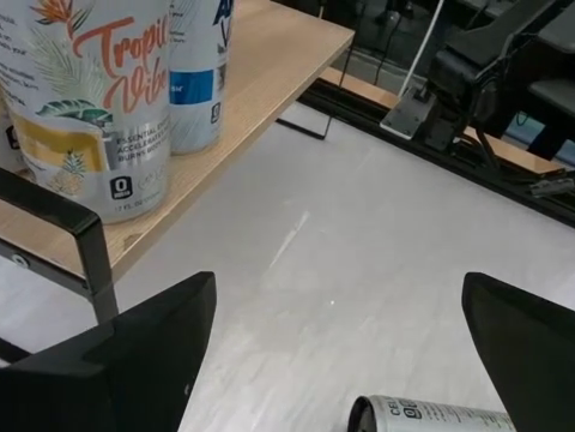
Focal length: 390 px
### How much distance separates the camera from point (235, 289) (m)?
Estimated at 0.342 m.

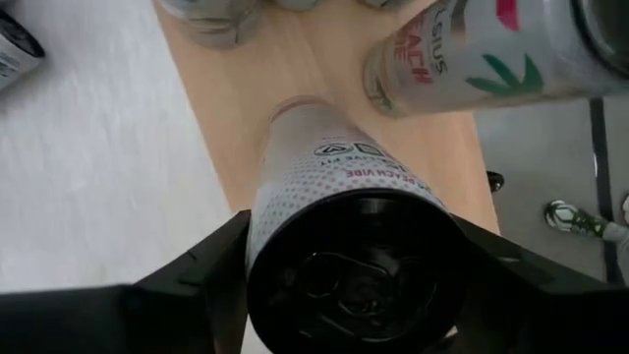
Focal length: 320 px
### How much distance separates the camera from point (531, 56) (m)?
Estimated at 0.094 m.

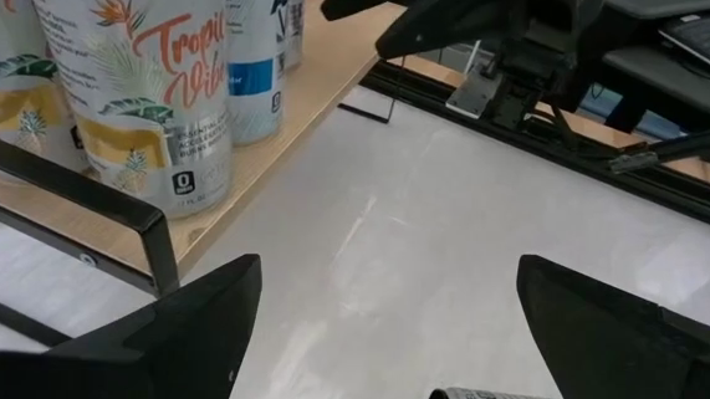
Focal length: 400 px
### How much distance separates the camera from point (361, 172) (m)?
Estimated at 0.464 m.

